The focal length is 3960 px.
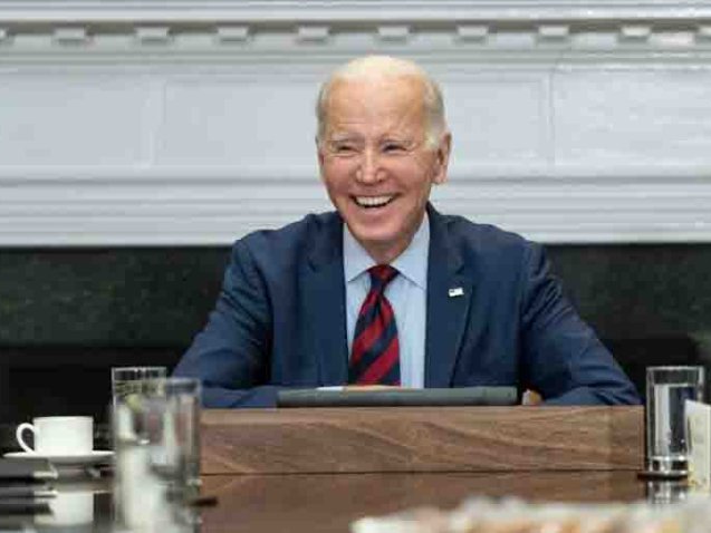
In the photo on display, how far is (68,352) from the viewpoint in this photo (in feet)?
29.6

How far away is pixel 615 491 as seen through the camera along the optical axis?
12.9 feet

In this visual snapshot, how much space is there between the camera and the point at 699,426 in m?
4.01

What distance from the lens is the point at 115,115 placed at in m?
8.90

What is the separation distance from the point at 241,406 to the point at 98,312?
3.71m

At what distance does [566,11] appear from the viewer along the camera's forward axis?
347 inches

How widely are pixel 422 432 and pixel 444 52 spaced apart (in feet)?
14.5

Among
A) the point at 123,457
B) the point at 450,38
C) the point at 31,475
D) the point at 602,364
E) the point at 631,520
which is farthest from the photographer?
the point at 450,38

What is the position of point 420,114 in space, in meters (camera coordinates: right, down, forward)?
(0.10, -0.25, 6.36)

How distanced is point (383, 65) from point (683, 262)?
280 cm

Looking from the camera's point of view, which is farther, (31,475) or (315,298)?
(315,298)

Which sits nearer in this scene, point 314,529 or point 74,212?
point 314,529

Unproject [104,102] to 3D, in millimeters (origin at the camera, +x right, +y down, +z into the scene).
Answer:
(-565, -370, 8902)

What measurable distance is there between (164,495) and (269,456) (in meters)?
1.49

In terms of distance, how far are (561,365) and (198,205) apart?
3025 millimetres

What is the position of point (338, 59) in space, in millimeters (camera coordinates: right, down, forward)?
(-38, -467, 8922)

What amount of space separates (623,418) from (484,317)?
1504 millimetres

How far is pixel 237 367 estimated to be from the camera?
5.93 meters

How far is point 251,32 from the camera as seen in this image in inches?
351

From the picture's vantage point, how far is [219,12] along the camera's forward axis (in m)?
8.81

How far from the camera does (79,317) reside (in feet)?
29.6

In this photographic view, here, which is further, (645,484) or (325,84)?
(325,84)

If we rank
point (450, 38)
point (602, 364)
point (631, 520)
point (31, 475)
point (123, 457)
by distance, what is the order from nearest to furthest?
point (631, 520)
point (123, 457)
point (31, 475)
point (602, 364)
point (450, 38)
